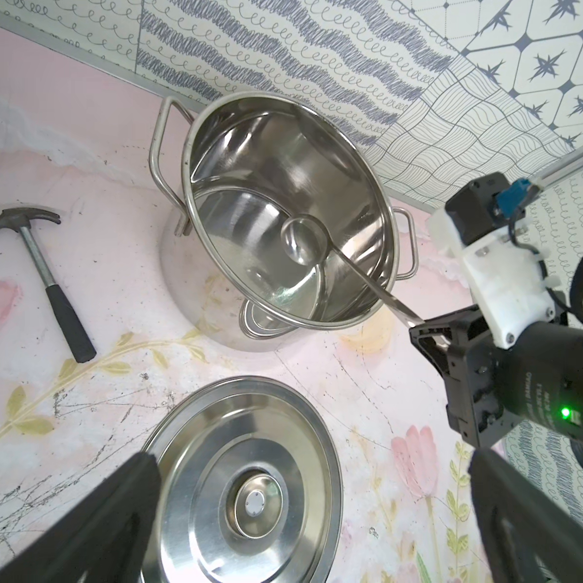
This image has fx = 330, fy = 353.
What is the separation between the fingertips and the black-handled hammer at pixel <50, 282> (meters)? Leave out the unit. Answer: 0.370
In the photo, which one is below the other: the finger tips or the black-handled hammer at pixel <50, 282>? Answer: the finger tips
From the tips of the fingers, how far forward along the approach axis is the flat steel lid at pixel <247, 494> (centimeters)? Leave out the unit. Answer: 16.6
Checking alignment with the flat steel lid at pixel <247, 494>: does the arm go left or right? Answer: left
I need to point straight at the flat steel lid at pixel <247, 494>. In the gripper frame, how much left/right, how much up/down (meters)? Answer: left 0.075, down 0.276
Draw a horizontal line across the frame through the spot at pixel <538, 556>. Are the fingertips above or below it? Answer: above
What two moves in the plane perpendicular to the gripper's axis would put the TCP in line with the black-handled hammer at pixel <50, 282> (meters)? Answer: left 0.273, down 0.064
